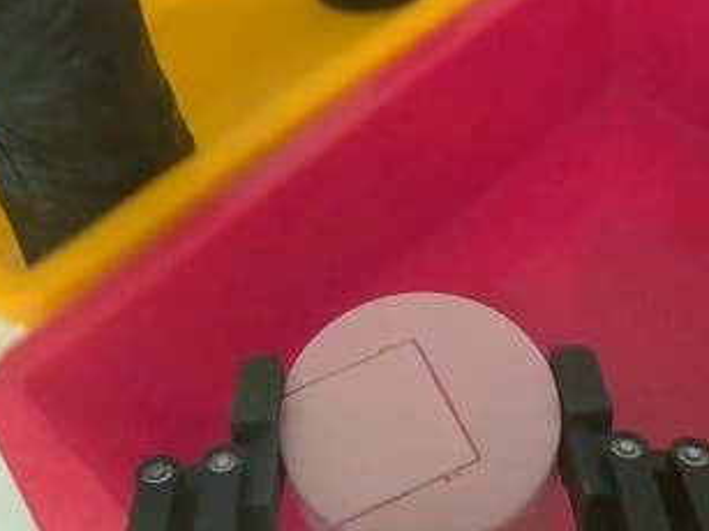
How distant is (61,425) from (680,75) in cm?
22.1

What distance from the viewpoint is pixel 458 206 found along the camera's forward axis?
299 millimetres

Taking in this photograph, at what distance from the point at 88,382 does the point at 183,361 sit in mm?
29

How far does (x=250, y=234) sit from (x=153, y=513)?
105 mm

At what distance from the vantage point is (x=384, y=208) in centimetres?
27.3

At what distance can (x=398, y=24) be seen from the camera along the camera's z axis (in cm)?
26.9

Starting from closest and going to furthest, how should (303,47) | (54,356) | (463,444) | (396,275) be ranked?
(463,444)
(54,356)
(396,275)
(303,47)

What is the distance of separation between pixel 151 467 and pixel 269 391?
24mm

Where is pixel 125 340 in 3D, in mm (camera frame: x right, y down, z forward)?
(-56, 18, 225)

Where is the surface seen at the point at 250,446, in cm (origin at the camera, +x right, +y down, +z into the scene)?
(-1.8, 3.1, 15.7)

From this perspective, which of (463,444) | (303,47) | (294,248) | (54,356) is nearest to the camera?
(463,444)

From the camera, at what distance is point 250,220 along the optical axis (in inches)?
9.30

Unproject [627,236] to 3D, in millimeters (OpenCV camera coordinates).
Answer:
(87, -9, 287)

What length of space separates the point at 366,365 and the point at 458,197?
14.0 centimetres

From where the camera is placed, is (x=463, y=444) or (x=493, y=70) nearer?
(x=463, y=444)

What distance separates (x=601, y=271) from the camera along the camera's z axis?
281mm

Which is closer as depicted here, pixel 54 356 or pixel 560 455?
pixel 560 455

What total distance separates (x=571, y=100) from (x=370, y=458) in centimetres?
19.4

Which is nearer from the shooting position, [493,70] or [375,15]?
[493,70]

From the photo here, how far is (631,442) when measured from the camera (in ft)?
0.499

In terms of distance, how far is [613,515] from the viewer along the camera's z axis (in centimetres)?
14.7

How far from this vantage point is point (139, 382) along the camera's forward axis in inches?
9.28

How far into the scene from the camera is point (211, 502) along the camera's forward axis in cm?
14.6
